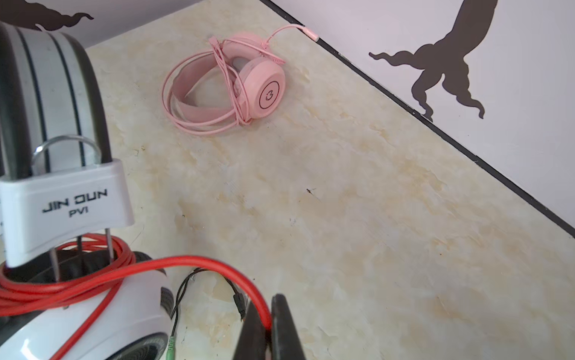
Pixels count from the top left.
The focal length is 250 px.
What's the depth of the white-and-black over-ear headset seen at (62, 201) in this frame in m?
0.099 metres
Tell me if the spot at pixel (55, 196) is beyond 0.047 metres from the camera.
yes
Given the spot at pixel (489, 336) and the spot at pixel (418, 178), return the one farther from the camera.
the spot at pixel (418, 178)
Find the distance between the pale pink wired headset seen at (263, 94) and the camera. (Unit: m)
0.427 metres
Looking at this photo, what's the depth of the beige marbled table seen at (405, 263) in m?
0.410 metres
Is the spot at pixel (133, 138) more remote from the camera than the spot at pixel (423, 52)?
no
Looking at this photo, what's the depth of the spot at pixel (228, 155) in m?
0.442 metres
